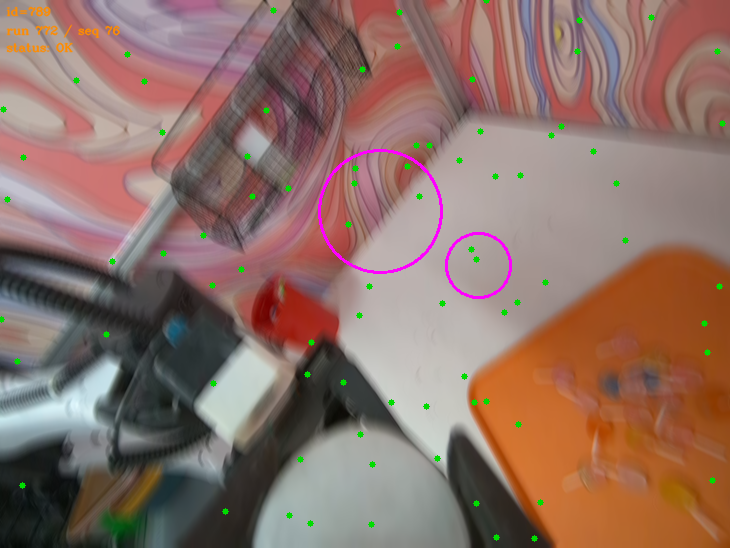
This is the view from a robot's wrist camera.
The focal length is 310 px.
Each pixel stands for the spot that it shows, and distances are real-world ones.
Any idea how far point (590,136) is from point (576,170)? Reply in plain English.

~63 mm

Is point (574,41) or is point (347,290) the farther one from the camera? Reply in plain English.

Point (347,290) is farther.

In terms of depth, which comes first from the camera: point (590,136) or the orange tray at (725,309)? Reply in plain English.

The nearer one is the orange tray at (725,309).

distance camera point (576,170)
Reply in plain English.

About 487 mm.

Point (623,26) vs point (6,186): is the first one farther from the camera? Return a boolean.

false

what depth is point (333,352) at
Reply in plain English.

Looks like 201 mm.

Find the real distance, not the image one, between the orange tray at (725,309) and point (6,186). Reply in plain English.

I get 963 mm.

